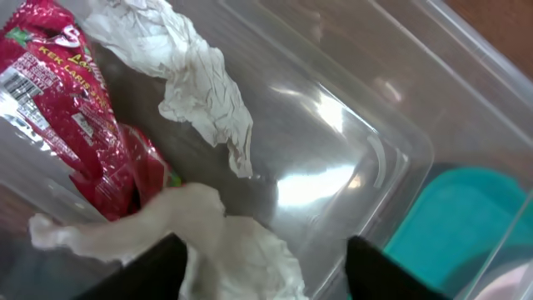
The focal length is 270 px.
(1) Give me the position of the red snack wrapper, taking the gripper's closed fingertip point as the reference, in centimetres along the camera axes (x right, y down, z forward).
Solution: (-10.7, -5.7, 5.5)
